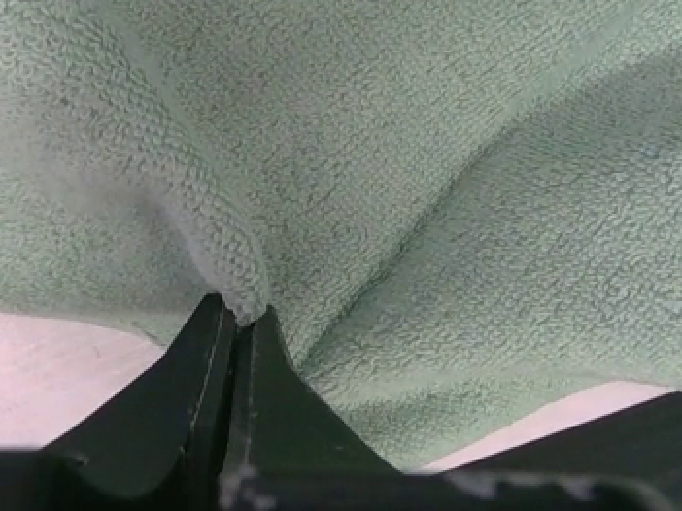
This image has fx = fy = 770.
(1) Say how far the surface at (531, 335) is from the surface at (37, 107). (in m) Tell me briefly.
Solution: Estimated: 0.107 m.
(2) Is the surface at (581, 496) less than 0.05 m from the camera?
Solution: Yes.
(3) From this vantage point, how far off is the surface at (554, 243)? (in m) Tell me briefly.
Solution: The depth is 0.160 m.
